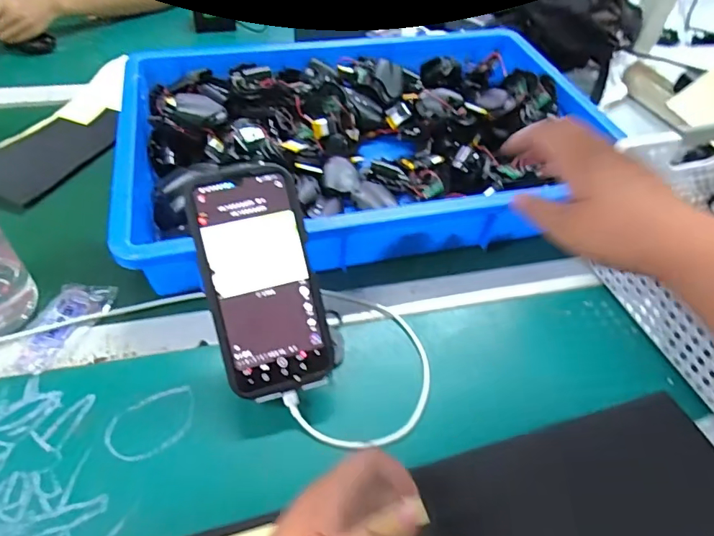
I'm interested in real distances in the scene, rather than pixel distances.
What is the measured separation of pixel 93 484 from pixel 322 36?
0.744 metres

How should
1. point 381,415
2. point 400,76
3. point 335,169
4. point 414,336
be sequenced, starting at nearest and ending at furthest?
point 381,415, point 414,336, point 335,169, point 400,76

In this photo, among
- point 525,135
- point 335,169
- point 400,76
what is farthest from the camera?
point 400,76

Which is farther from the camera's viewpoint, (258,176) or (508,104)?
(508,104)

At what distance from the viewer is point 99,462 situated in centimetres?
35.9

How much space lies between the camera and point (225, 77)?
65.9 cm

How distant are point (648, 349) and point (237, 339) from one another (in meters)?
0.366

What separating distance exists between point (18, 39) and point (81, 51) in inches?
3.54

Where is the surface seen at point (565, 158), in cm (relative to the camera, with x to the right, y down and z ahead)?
(13.8, -7.2, 32.1)

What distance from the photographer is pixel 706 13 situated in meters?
1.045

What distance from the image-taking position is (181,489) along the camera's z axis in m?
0.355

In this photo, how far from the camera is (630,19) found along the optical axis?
0.768m

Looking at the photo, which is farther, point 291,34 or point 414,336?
point 291,34

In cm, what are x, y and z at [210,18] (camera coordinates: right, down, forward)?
(-25.4, -43.3, 84.4)

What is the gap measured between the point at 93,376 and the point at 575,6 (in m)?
0.856

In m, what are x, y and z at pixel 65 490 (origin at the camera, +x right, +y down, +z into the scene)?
(-0.208, 0.159, 0.347)

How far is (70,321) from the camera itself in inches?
17.40

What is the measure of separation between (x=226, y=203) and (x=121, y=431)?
7.65 inches

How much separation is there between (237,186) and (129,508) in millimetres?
244

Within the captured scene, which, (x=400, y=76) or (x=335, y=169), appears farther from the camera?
(x=400, y=76)

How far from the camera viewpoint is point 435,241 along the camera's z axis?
50.4cm

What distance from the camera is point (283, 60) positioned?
68.9cm

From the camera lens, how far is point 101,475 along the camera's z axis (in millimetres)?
354
